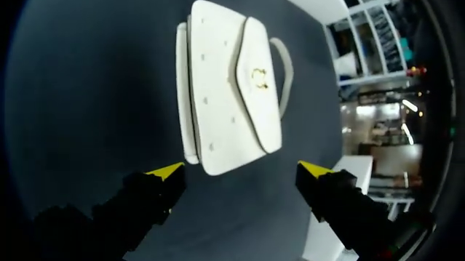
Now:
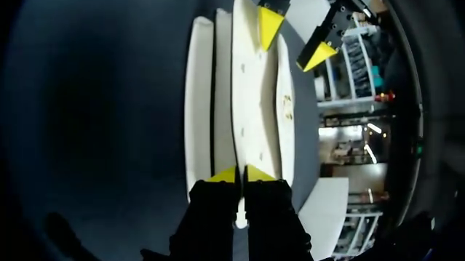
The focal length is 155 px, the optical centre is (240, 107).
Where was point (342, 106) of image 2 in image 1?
[375, 82]
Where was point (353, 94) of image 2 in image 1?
[384, 69]
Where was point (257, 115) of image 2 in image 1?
[222, 87]
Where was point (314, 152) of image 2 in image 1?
[334, 128]
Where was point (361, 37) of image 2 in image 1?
[385, 8]
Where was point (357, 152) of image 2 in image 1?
[395, 132]
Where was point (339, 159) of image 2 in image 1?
[377, 139]
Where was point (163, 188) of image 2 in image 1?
[164, 146]
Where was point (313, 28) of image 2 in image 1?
[318, 3]
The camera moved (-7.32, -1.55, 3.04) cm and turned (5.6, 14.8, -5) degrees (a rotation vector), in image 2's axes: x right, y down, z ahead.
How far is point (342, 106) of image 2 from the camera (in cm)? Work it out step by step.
Same point in image 1: (375, 82)
Lens distortion: too large to triangulate
Depth by eye ≈ 217.2 cm
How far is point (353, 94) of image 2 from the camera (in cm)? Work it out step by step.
Same point in image 1: (384, 69)
Lens distortion: too large to triangulate
Depth by eye ≈ 193.2 cm
